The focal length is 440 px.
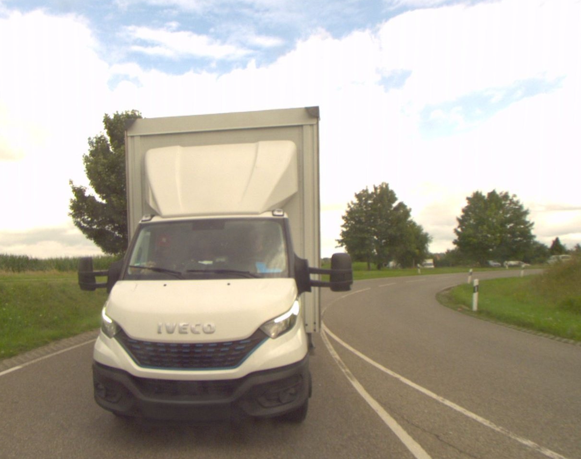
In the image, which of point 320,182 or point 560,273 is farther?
point 560,273

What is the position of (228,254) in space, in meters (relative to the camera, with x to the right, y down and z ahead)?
(-0.84, 0.32, 5.45)

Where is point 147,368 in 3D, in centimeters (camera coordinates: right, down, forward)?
(-119, 114, 335)

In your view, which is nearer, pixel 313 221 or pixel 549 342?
pixel 313 221

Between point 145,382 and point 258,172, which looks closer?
point 145,382

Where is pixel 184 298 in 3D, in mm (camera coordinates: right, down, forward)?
(-1037, 646, 3999)

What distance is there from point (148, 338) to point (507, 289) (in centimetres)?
2895

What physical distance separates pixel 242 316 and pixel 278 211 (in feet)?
6.09

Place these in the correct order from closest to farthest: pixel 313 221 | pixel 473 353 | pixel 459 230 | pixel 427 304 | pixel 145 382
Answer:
pixel 145 382, pixel 313 221, pixel 473 353, pixel 427 304, pixel 459 230

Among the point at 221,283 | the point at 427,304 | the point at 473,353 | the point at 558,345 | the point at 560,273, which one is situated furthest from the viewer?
the point at 560,273

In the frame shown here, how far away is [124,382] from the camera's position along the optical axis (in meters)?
3.29

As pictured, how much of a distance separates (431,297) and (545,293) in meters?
4.39

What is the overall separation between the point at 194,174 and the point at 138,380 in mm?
2751

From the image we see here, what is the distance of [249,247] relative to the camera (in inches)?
212

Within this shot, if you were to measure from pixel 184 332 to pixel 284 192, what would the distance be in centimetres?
239

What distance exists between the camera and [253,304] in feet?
13.5

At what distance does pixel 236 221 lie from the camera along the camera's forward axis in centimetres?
506

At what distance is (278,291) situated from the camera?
4040mm

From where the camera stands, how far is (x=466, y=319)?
48.5ft

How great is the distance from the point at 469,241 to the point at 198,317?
67.7m

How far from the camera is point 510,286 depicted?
30.9 metres

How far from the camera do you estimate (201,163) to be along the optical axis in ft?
18.4

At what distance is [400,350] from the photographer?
9071 mm
